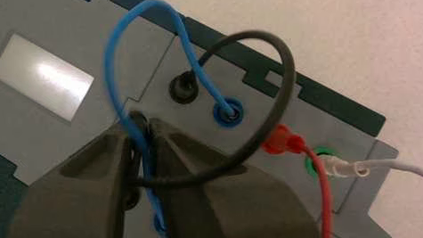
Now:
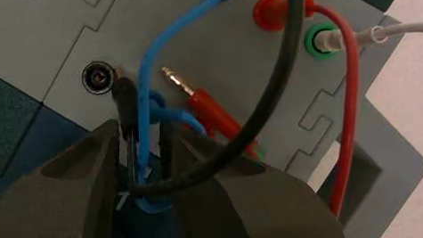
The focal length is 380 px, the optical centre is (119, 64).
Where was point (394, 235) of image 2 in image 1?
out of view
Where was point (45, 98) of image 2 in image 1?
hidden
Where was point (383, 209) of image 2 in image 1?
out of view
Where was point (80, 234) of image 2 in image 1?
on the gripper
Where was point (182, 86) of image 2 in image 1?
hidden
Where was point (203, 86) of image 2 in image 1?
hidden
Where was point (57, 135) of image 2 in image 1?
out of view
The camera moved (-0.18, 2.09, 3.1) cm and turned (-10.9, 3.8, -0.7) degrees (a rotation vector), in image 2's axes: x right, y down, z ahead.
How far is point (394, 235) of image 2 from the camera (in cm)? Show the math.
Match in image 1: out of view, so can't triangulate
Estimated depth ≈ 16.1 cm
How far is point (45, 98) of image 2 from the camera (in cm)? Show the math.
Match in image 1: hidden, so can't triangulate
Estimated depth ≈ 16.0 cm
